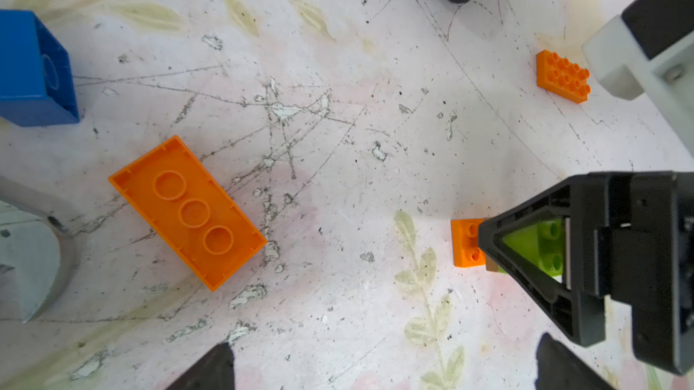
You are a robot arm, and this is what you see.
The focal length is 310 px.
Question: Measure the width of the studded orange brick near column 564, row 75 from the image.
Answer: 3.3cm

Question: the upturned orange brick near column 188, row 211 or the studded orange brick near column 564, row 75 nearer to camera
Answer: the upturned orange brick

